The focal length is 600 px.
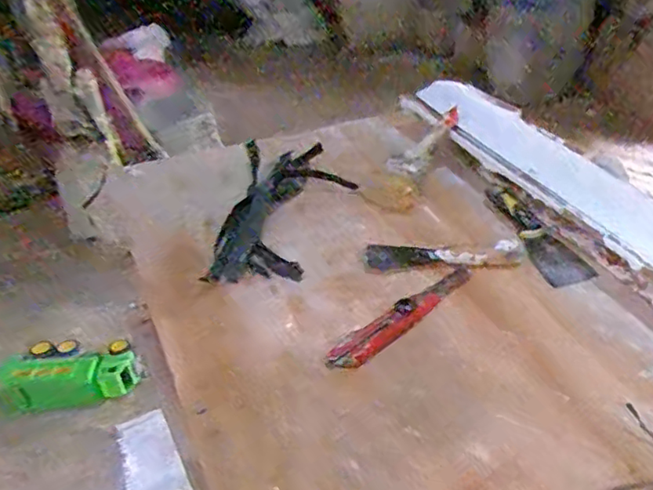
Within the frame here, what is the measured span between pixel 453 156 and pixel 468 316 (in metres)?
0.290

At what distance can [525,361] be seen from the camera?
52.5 centimetres

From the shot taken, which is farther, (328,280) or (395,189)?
(395,189)

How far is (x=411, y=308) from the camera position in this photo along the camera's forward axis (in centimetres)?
59.6

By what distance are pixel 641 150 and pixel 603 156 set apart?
15.9cm

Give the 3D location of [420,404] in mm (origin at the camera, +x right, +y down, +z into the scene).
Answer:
(81, 137, 496)

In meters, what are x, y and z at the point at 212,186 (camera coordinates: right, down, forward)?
(-0.147, -0.073, 0.833)

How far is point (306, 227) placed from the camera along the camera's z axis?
704 millimetres

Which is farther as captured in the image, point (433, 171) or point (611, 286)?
point (433, 171)

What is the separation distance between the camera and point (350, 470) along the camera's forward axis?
0.451 m

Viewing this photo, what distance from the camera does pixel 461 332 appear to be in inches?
22.04

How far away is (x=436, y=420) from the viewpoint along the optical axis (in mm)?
482

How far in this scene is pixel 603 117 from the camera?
2641mm

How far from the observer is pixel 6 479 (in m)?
1.404

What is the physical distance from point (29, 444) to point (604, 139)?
248.6 cm

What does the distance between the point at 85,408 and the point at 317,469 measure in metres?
1.330

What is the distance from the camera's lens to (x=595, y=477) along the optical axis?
42.4 cm

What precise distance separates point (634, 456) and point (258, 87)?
55.9 cm

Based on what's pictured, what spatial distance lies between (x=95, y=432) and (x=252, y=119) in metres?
1.061

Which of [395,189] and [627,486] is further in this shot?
[395,189]

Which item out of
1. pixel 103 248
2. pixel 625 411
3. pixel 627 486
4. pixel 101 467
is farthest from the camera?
pixel 101 467

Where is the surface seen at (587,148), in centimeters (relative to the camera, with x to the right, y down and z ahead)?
(118.9, -43.7, 265.7)

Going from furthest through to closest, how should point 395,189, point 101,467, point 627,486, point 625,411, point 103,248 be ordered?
1. point 101,467
2. point 103,248
3. point 395,189
4. point 625,411
5. point 627,486
